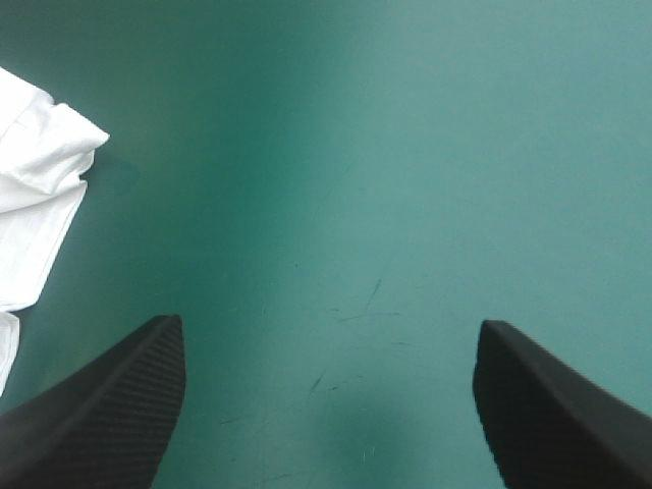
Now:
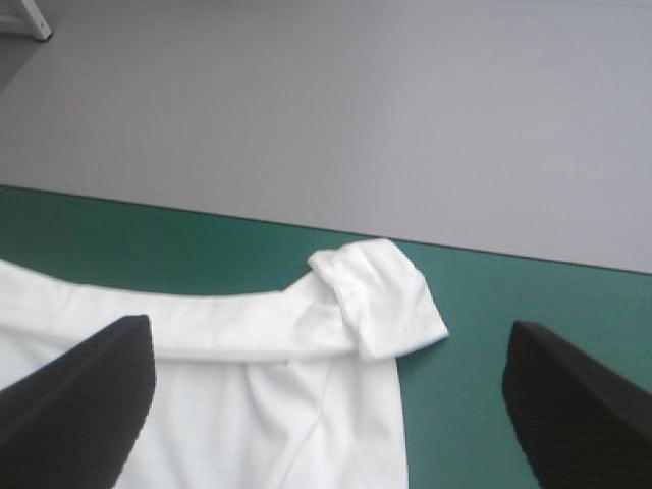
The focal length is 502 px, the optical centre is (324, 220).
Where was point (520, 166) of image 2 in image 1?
out of view
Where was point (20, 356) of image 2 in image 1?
out of view
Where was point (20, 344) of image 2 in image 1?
out of view
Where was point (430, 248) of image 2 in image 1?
out of view
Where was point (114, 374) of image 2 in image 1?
on the gripper
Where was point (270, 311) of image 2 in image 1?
out of view
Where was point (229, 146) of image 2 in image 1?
out of view
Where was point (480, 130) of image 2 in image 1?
out of view
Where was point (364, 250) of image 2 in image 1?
out of view
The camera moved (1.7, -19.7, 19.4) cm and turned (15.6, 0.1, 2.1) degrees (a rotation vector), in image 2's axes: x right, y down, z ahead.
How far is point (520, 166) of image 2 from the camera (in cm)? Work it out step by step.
Match in image 1: out of view, so can't triangulate
Depth by eye ≈ 44.5 cm
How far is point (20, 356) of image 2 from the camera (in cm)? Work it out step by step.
Match in image 1: out of view, so can't triangulate
Depth by eye ≈ 36.9 cm
